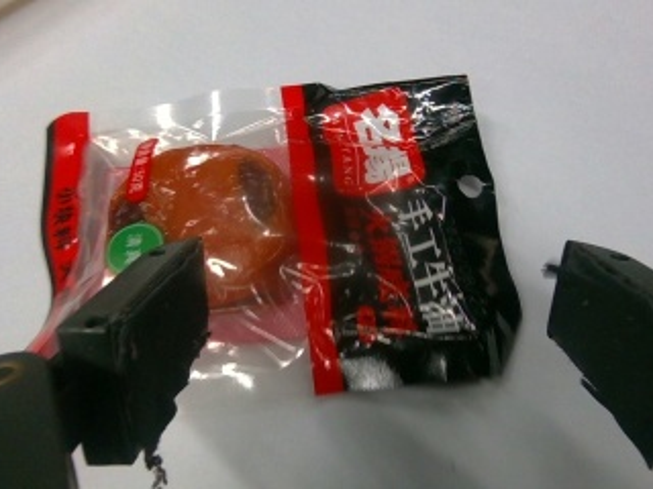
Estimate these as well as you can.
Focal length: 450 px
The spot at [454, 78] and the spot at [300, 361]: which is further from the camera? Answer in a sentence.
Of the pair the spot at [454, 78] and the spot at [300, 361], the one farther out is the spot at [454, 78].
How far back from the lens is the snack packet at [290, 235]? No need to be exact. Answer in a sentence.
The snack packet at [290, 235] appears at a camera distance of 138 millimeters.
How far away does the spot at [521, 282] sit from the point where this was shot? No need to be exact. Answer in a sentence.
As far as I can tell, the spot at [521, 282] is 141 millimeters from the camera.
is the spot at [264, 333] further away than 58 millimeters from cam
Yes
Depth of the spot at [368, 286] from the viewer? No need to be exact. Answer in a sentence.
Measured from the camera, the spot at [368, 286] is 132 millimeters away.
